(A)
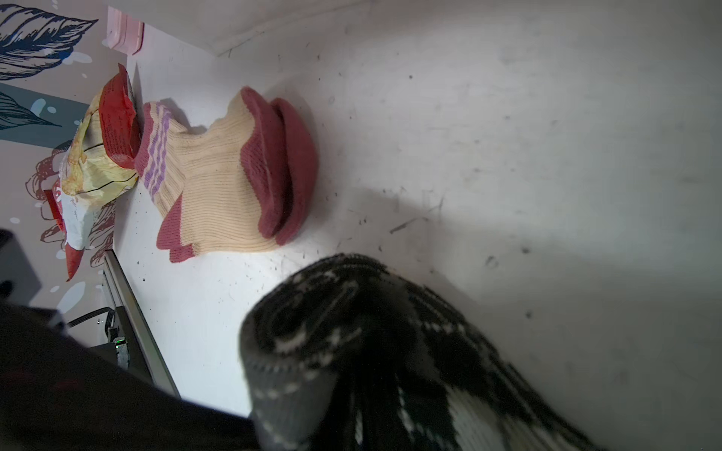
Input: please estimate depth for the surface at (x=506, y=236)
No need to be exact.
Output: 0.07 meters from the camera.
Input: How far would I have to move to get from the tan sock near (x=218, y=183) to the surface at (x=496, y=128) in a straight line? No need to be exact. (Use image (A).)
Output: Close to 0.17 meters.
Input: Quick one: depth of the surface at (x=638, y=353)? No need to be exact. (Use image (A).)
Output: Roughly 0.06 meters.
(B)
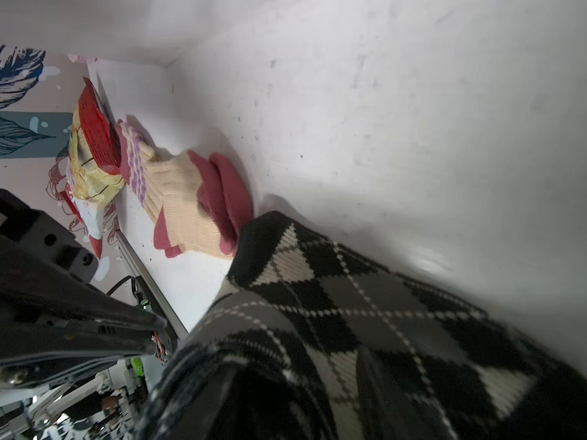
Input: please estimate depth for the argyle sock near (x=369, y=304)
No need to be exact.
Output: Roughly 0.09 meters.
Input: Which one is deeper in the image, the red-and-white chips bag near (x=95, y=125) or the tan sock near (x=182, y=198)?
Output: The red-and-white chips bag, I'd say.
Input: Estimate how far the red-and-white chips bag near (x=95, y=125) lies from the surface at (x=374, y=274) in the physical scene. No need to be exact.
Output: Straight line: 0.49 meters.
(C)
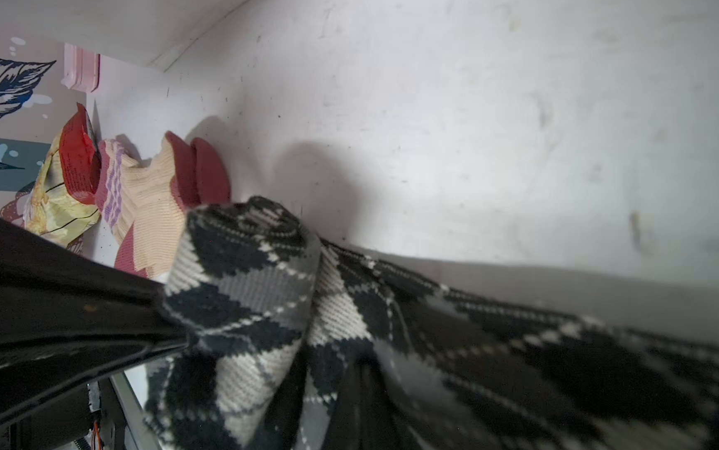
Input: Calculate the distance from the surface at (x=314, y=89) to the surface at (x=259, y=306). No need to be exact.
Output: ~0.08 meters
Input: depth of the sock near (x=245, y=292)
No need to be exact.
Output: 0.08 meters from the camera.
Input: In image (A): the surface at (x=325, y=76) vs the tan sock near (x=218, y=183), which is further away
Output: The tan sock near (x=218, y=183) is the farther one.
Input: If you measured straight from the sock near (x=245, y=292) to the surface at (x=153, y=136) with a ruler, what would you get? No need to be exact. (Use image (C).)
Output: It comes to 0.25 meters.
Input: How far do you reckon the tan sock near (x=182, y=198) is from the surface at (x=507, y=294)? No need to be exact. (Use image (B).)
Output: Somewhere around 0.23 meters.
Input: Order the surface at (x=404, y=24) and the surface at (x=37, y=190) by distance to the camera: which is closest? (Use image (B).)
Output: The surface at (x=404, y=24), I think.
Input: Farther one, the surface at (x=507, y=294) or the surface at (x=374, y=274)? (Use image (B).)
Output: The surface at (x=374, y=274) is deeper.
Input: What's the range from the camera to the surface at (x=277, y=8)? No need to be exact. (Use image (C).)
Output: I'd say 0.13 meters.
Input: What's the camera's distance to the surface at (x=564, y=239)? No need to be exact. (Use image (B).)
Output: Maybe 0.06 meters.
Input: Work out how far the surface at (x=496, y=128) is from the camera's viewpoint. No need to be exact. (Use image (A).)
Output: 0.07 meters or so.
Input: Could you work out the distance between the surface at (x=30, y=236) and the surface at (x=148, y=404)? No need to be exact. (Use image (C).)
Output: I'd say 0.06 meters.
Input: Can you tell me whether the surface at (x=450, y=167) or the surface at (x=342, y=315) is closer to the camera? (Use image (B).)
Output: Should be the surface at (x=450, y=167).
